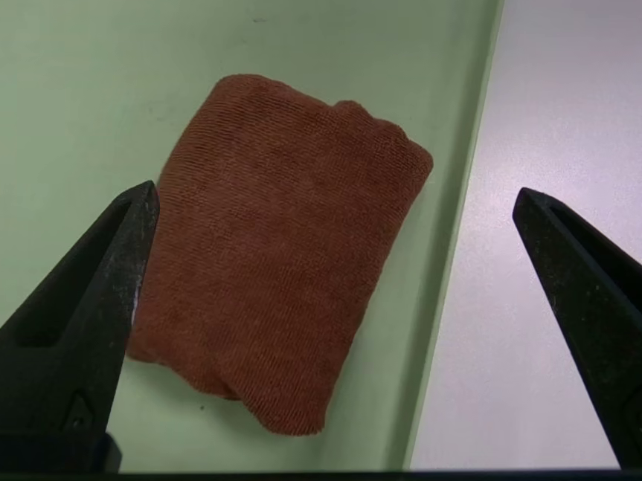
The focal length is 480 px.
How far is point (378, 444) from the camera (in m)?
0.197
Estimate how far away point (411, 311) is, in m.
0.208
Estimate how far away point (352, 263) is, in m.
0.169
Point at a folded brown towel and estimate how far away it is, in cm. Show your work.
Location: (280, 257)
Edges: (203, 392), (324, 103)
Size in the image = √((324 - 203)² + (392 - 103)²) = 313 px
Actual size ≈ 11.1 cm
Depth = focal length · actual size / size in the image = 480 · 11.1 / 313 = 17.0 cm
